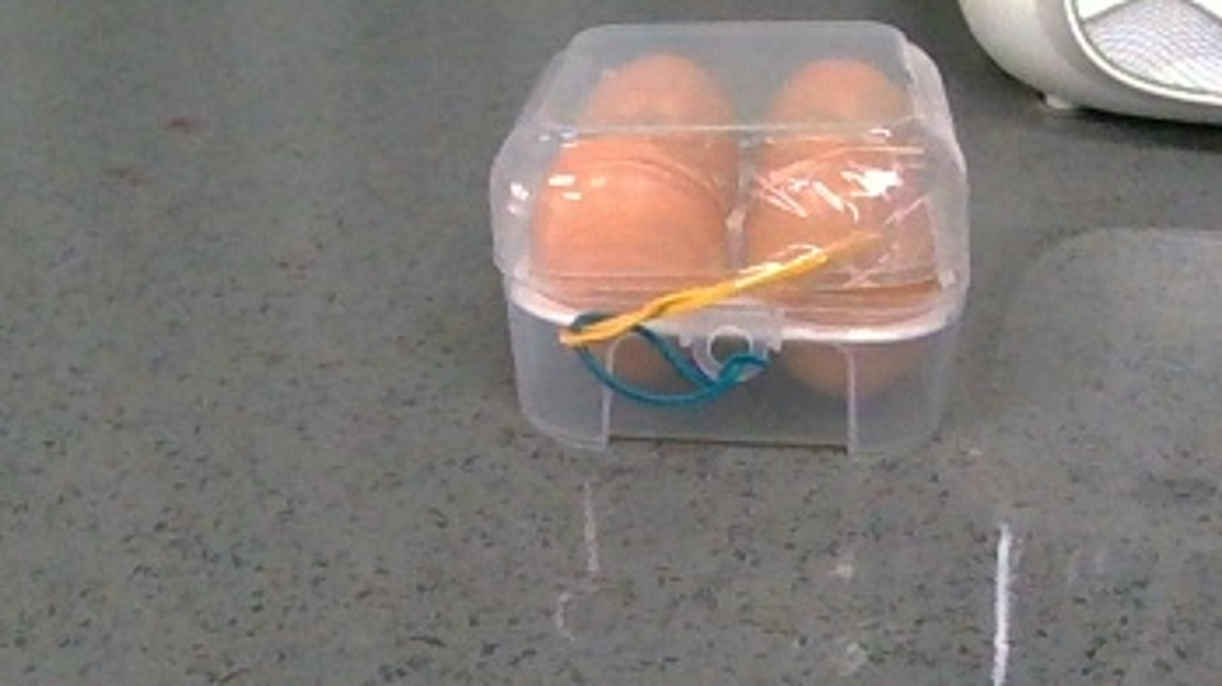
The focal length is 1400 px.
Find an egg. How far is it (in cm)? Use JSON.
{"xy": [670, 99], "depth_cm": 31.4}
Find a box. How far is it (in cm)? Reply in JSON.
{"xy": [730, 204], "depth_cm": 28.1}
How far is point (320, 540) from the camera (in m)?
0.27
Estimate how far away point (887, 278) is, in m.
0.28
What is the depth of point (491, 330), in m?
0.34
